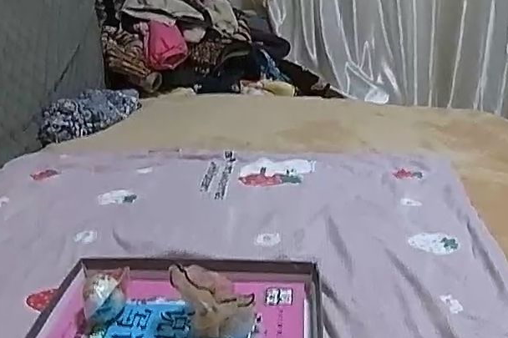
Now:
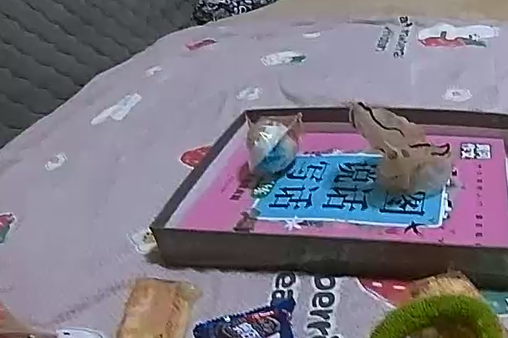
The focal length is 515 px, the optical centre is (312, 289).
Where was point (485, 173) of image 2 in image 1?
[285, 317]
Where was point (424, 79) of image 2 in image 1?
[240, 224]
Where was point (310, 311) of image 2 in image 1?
out of view
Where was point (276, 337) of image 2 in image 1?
out of view
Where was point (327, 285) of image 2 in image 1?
out of view
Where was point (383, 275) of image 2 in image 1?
out of view
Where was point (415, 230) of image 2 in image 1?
out of view
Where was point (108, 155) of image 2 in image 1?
out of view
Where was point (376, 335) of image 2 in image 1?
out of view
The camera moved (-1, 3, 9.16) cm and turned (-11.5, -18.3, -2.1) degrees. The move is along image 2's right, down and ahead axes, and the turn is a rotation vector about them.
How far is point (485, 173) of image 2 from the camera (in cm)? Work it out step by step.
Match in image 1: (285, 317)
Lens distortion: too large to triangulate
Estimated depth: about 45.8 cm
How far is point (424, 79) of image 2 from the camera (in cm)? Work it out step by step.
Match in image 1: (240, 224)
Lens distortion: too large to triangulate
Estimated depth: about 62.4 cm
